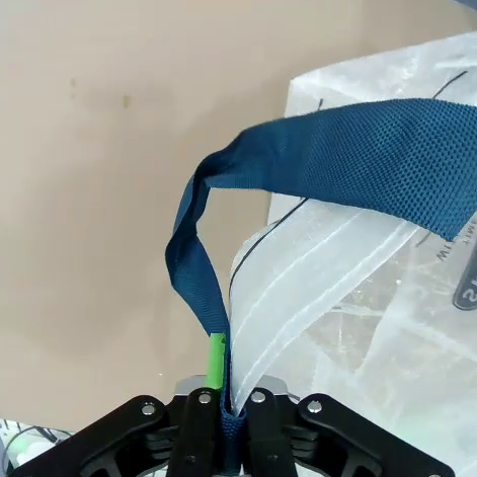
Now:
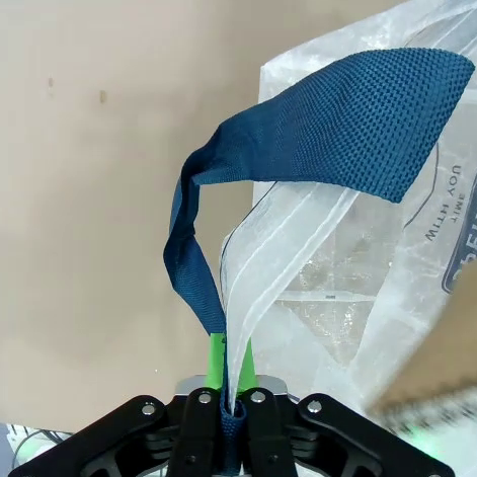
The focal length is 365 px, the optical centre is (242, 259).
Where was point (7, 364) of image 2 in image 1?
[8, 359]
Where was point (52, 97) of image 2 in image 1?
[73, 93]
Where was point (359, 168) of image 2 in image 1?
[416, 200]
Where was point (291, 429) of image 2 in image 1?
on the gripper
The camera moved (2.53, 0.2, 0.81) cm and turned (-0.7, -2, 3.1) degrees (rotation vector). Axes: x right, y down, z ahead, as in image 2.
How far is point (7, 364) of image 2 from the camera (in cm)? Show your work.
In image 1: (8, 359)
Lens distortion: too large to triangulate
Depth ≈ 37.9 cm
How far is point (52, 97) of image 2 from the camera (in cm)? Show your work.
In image 1: (73, 93)
Lens distortion: too large to triangulate
Depth ≈ 30.8 cm
